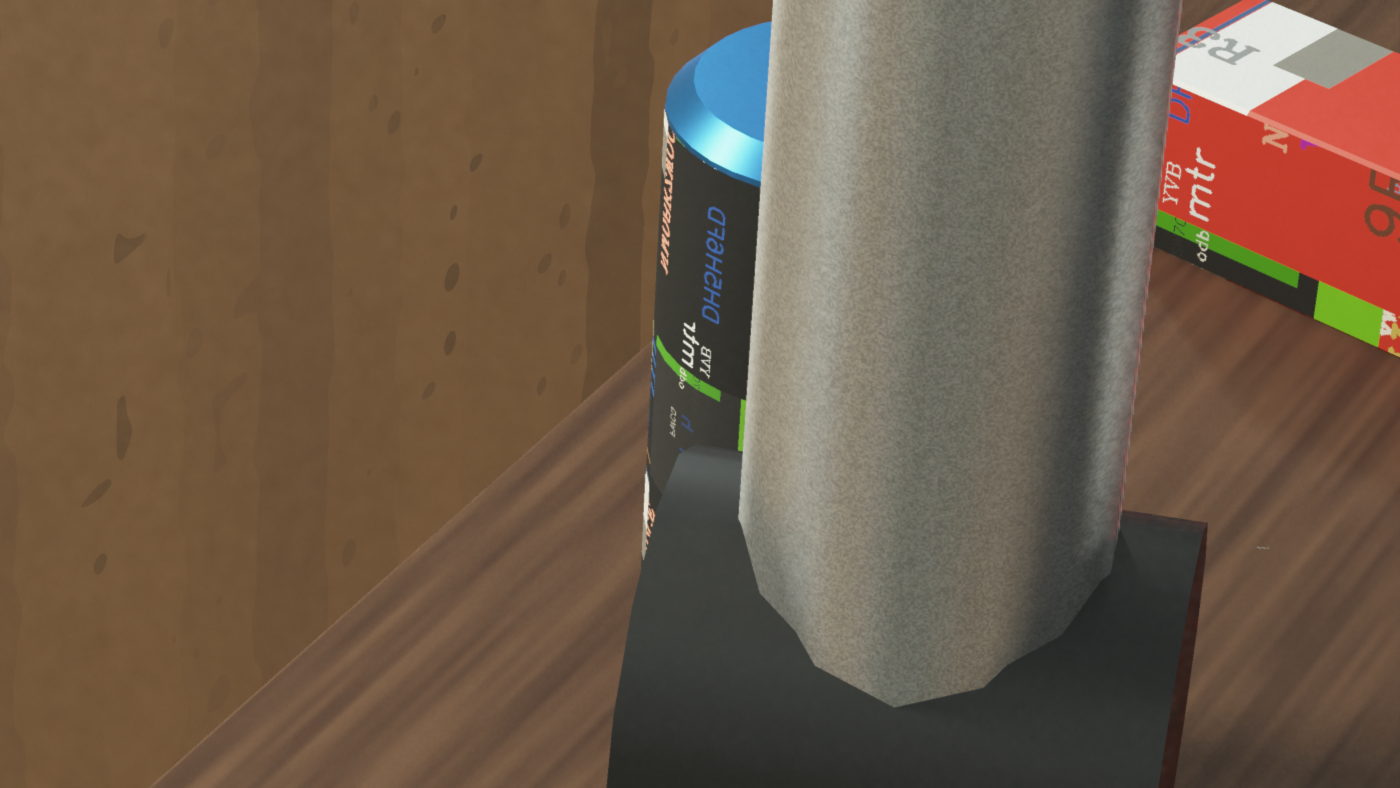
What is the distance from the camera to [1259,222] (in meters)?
0.888

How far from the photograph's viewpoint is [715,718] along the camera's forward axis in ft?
1.915

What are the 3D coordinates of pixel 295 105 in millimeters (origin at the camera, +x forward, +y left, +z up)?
(1325, 118, 85)

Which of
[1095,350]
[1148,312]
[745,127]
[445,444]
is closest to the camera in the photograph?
[1095,350]

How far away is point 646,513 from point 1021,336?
0.555ft

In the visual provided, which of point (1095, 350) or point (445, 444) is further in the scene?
point (445, 444)

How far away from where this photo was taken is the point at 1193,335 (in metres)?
0.882

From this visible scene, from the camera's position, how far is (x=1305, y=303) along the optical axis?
0.888m

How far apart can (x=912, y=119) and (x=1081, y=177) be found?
0.074ft

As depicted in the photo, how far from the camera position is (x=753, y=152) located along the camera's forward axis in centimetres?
66.1

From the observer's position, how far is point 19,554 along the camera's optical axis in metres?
1.262

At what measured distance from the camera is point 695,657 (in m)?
0.585

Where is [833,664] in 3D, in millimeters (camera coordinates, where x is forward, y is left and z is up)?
(582, -17, -35)

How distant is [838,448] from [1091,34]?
0.065 metres

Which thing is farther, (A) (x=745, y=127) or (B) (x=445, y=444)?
(B) (x=445, y=444)

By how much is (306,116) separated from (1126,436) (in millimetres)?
780

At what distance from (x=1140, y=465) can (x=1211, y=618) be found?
0.164ft

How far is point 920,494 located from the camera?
0.564 metres

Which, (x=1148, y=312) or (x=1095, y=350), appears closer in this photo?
(x=1095, y=350)

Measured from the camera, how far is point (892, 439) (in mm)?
562

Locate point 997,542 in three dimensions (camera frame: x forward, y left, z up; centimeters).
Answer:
(56.8, -3.7, -1.9)

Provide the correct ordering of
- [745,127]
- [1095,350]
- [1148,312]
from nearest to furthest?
[1095,350] < [745,127] < [1148,312]

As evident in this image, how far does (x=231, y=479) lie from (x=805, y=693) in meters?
0.791
